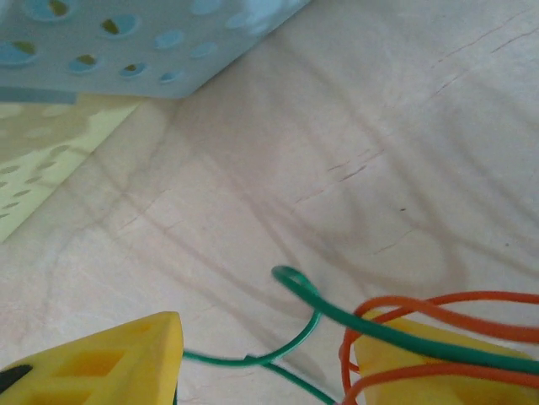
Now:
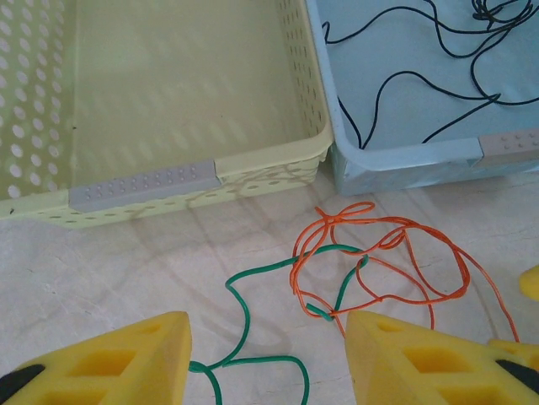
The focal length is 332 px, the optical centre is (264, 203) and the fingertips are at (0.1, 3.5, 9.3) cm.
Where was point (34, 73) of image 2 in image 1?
out of view
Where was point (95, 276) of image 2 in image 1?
[32, 288]
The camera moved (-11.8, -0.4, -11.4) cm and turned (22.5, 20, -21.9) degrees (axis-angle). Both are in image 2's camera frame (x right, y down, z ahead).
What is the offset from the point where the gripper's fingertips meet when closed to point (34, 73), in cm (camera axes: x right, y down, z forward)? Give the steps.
In image 1: out of view, so can't triangulate
Estimated depth ≈ 24.5 cm
Right of the camera ≈ -17.3 cm
Down from the camera ≈ -9.7 cm
Offset = (right, down, depth) − fingertips = (-17.3, -9.7, 24.5) − (0.1, 3.5, 9.3) = (-17.4, -13.2, 15.2) cm
Between the fingers? no
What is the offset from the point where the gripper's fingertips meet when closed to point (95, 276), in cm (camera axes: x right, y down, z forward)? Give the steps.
In image 1: (32, 288)
Lens distortion: small
Without the rotation = (32, 288) rotated by (-22.5, -20, 21.9) degrees = (-354, 332)
Disparity in x = -354 − 95 = -449 px
Pixels from centre = -354 − 264 = -618 px
Depth = (focal length × move right − pixels from centre × move ahead) ÷ disparity = (332 × (-11.8) − (-618) × (-11.4)) ÷ (-449) = (-3917.6 − 7045.2) ÷ (-449) = -10962.8 ÷ (-449) = 24.4 cm
Right of the camera = (x − centre x) × depth ÷ focal length = (95 − 264) × 24.4 ÷ 332 = -12.4 cm
Down from the camera = (y − centre y) × depth ÷ focal length = (276 − 203) × 24.4 ÷ 332 = 5.4 cm
Offset = (right, down, depth) − fingertips = (-12.4, 5.4, 24.4) − (0.1, 3.5, 9.3) = (-12.5, 1.9, 15.1) cm
Between the fingers? no
